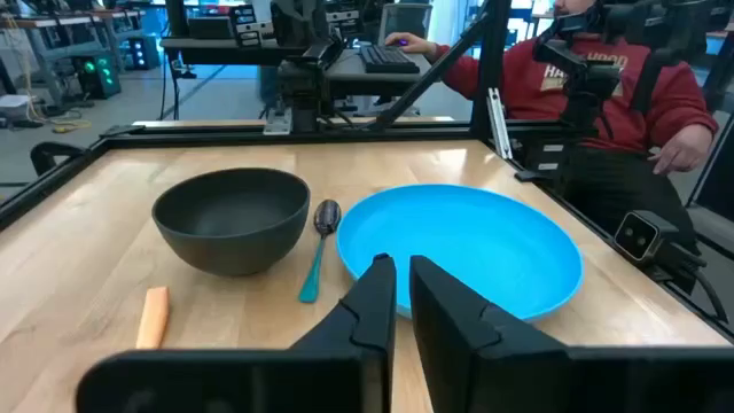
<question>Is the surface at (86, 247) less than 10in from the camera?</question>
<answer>no</answer>
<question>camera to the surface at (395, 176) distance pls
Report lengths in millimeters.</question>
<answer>608mm</answer>
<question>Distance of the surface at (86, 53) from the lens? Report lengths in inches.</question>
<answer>154.9in</answer>
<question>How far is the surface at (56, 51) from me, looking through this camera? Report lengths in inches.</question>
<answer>146.4in</answer>
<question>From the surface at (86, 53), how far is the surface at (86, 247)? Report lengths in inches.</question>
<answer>187.5in</answer>
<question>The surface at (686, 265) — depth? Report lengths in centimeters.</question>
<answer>37.0cm</answer>
